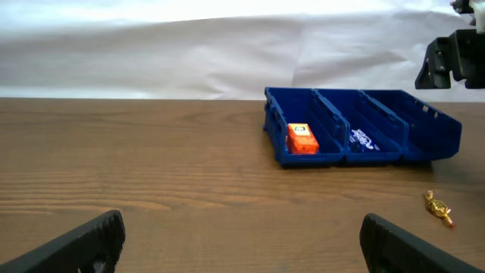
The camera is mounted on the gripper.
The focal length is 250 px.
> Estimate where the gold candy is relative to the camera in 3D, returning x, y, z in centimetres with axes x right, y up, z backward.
[27.2, -9.7, -32.8]
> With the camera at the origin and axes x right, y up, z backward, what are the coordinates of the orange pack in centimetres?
[10.3, -1.0, -38.9]
